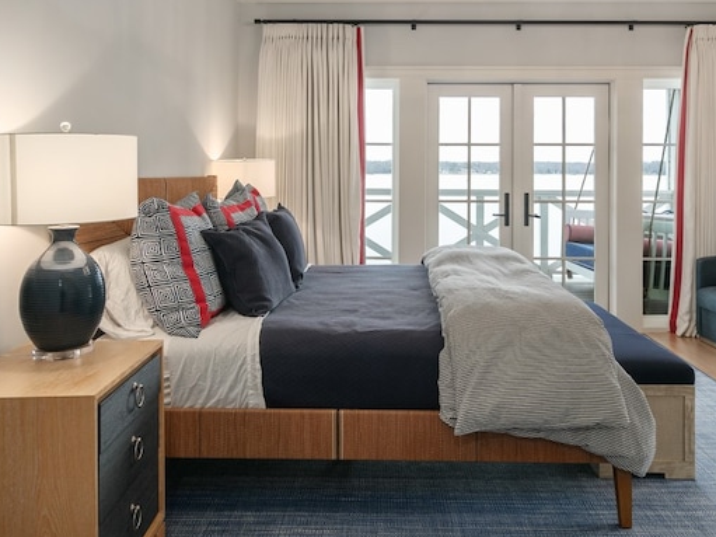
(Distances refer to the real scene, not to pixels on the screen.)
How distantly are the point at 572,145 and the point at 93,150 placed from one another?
4338 mm

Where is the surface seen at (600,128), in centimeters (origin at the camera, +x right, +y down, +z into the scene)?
(185, -107, 558)

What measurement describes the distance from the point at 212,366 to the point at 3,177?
92 cm

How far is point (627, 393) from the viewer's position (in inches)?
96.2

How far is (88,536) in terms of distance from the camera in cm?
173

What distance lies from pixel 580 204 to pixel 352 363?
3.69m

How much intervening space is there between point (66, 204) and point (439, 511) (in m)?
1.57

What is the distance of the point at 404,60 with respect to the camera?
5.48m

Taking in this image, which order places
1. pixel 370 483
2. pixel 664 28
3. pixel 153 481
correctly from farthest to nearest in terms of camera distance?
pixel 664 28 > pixel 370 483 > pixel 153 481

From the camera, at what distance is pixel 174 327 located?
8.49ft

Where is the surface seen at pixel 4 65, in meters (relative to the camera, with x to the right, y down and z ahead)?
(-1.07, -0.62, 2.25)

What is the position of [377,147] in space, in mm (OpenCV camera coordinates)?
(152, -934, 5711)

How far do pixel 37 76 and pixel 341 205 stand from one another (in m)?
3.20

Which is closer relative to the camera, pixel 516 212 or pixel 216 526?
pixel 216 526

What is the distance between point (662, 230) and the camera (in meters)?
5.67

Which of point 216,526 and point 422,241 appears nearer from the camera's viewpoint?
point 216,526

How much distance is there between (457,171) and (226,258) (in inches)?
124

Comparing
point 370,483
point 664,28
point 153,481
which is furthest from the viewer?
point 664,28

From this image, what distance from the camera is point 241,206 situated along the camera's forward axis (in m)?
3.60

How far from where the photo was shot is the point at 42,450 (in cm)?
172

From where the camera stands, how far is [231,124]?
5.38m

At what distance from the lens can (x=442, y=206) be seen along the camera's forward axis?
568 centimetres

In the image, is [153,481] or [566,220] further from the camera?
[566,220]
